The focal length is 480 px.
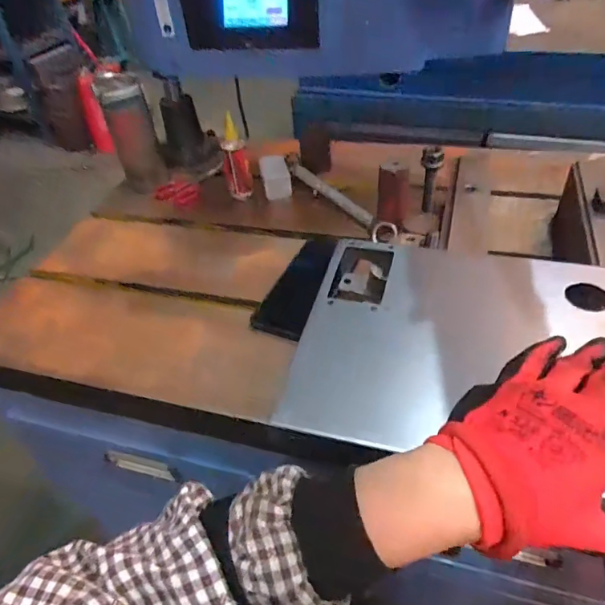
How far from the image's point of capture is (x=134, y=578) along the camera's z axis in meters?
0.242

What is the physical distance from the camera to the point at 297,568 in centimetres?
23.3

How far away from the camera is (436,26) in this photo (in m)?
0.647

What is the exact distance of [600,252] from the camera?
474 mm

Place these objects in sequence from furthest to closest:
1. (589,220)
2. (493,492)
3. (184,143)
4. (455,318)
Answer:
(184,143) → (589,220) → (455,318) → (493,492)

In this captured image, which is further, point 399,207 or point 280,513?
point 399,207

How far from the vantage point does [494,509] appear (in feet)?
0.740

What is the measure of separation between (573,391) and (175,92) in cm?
82.8

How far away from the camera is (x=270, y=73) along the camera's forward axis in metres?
1.010

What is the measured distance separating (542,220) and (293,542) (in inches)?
23.02

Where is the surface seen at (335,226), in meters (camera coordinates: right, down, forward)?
(0.050, -0.114, 0.712)

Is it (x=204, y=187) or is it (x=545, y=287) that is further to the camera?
(x=204, y=187)

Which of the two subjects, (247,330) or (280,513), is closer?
(280,513)

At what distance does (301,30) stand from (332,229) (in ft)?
0.932

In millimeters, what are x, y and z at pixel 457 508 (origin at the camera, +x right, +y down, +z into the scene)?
(79, 104, 241)

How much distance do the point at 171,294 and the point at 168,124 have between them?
0.422m

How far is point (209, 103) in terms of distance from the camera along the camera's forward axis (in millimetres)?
930

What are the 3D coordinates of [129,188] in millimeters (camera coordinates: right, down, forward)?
(-304, -201, 836)

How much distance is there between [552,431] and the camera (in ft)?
0.803

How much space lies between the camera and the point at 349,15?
2.134ft

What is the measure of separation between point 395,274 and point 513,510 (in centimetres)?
22.1

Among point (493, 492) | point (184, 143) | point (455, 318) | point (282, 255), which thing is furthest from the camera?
point (184, 143)

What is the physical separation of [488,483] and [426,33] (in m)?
0.633
